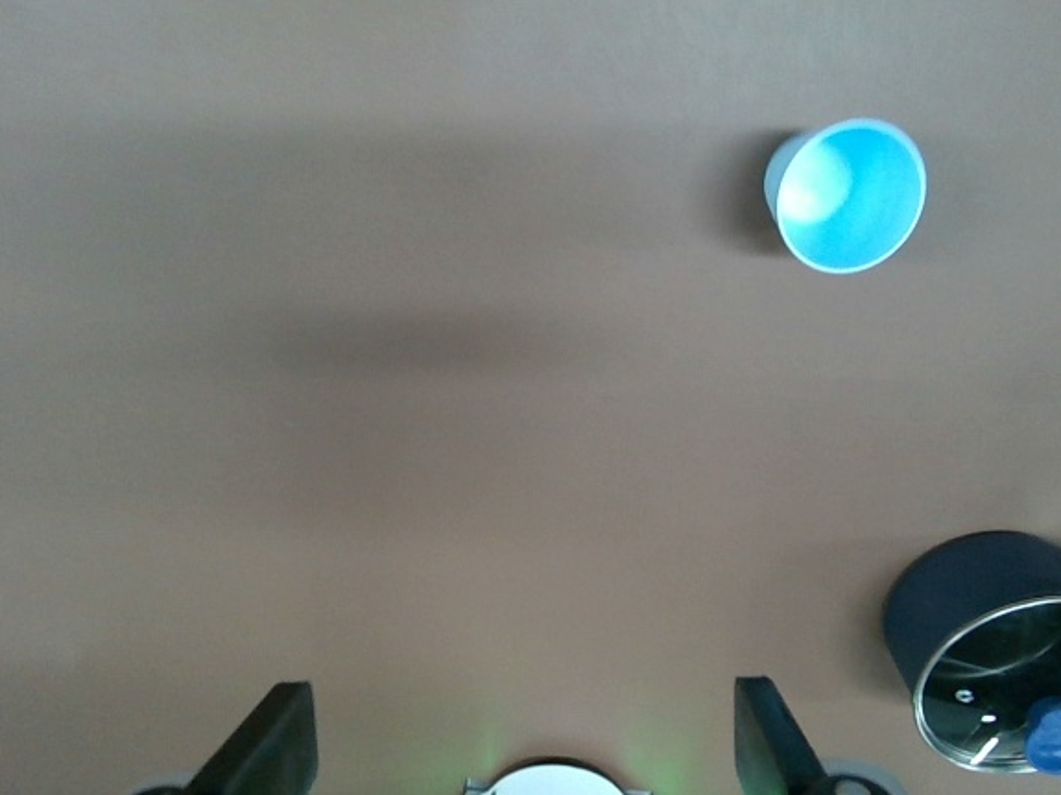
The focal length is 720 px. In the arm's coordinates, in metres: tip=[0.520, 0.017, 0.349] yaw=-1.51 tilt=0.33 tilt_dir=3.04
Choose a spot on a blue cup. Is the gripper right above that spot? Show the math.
Blue cup: pixel (842, 185)
Spot straight below the gripper: (581, 293)
Error right in the picture ≈ 0.159 m
Error up in the picture ≈ 0.071 m
Picture right, in the arm's axes = (cos(yaw), sin(yaw)) = (cos(-1.51), sin(-1.51)) = (0.061, -0.998)
Picture up, in the arm's axes = (-sin(yaw), cos(yaw)) = (0.998, 0.061)
Move = error right × picture right + error up × picture up = 0.159 × (0.061, -0.998) + 0.071 × (0.998, 0.061) = (0.081, -0.154) m
New position = tip + move = (0.520, 0.017) + (0.081, -0.154) = (0.601, -0.137) m
Distance to move = √(0.081² + (-0.154)²) = 0.174 m
Lined up (within 0.02 m)? 0.174 ≥ 0.02, so no
